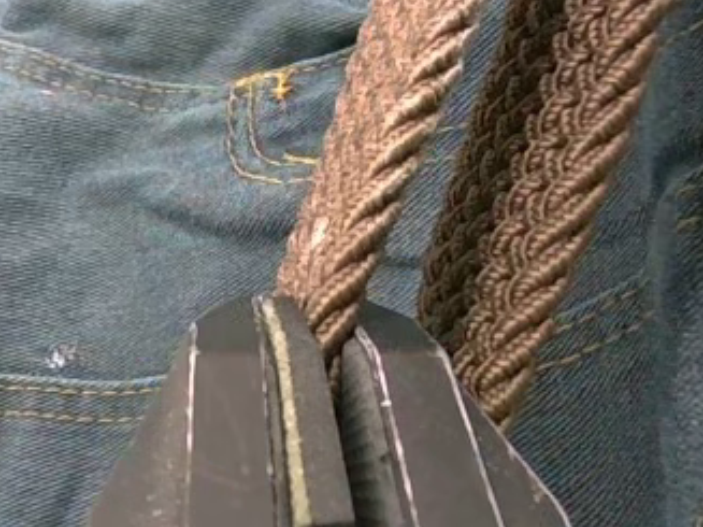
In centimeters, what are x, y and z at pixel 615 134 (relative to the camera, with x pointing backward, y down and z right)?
(-9.1, -1.3, 2.7)

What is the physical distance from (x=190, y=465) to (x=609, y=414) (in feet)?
0.288

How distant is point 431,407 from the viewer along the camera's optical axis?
0.072 meters

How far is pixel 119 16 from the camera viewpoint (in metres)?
0.226

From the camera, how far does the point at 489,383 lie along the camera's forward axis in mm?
92

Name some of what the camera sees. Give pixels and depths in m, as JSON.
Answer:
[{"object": "denim shorts", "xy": [7, 267], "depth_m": 0.195}]

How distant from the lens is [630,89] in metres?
0.091

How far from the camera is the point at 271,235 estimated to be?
0.177m

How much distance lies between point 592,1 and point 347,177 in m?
0.033

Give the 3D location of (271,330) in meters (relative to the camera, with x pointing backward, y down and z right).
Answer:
(-0.082, 0.006, -0.008)

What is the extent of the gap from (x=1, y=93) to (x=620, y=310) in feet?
0.544

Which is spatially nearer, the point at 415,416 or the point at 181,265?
the point at 415,416

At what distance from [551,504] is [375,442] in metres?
0.014

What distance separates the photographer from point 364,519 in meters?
0.067

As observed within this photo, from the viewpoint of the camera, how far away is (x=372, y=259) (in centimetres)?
8.7

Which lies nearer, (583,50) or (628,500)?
(583,50)

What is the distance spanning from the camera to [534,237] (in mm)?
94

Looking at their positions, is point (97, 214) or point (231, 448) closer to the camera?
point (231, 448)
